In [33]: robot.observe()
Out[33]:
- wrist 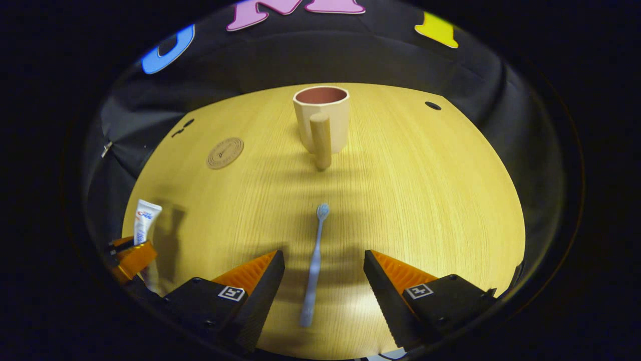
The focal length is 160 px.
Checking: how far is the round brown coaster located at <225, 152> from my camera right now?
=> 27.7 centimeters
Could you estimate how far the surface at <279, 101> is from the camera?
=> 38.1 centimeters
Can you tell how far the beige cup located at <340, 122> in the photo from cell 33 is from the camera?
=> 20.3 centimeters
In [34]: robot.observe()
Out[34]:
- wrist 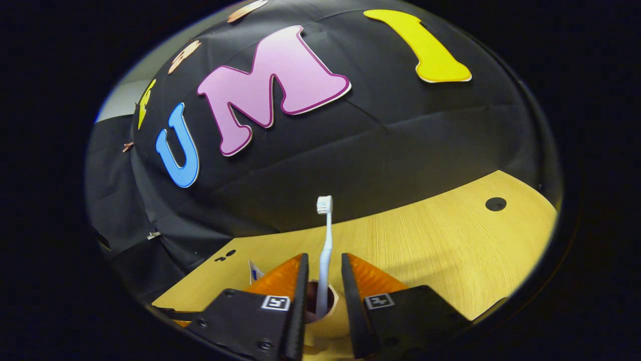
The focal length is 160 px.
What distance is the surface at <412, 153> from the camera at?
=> 28.6 centimeters
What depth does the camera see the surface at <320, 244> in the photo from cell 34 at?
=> 37.0 centimeters
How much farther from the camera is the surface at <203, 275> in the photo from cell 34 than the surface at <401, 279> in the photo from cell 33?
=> 29.8 centimeters
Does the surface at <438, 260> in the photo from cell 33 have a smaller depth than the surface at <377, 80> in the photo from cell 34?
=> Yes
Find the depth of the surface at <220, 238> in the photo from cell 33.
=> 18.4 centimeters
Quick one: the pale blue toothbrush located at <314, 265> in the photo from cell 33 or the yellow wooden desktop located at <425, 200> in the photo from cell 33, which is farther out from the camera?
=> The yellow wooden desktop
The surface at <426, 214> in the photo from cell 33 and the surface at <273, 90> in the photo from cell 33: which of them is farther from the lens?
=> The surface at <273, 90> in the photo from cell 33
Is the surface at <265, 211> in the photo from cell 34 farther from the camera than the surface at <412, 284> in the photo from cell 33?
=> Yes
